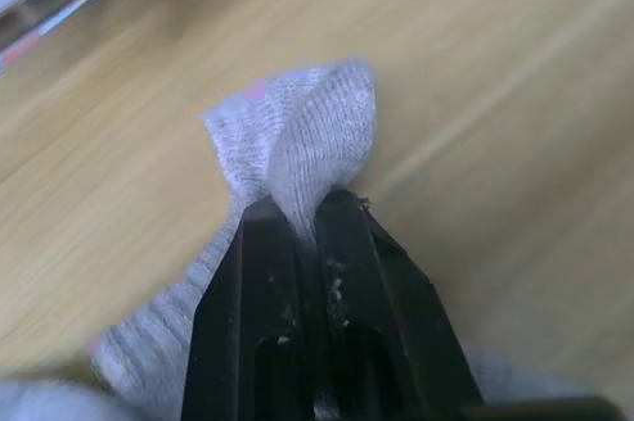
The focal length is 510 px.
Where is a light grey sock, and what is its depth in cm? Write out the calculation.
Position in the image: (292, 136)
Edges: (117, 392), (334, 64)
Apparent span = sqrt((334 - 117)^2 + (392 - 64)^2) = 393 px
True span ≈ 7.7 cm
Distance = focal length * true span / apparent span = 510 * 7.7 / 393 = 10.0 cm
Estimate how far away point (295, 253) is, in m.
0.08
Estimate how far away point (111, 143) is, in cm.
14.5
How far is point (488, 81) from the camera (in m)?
0.13
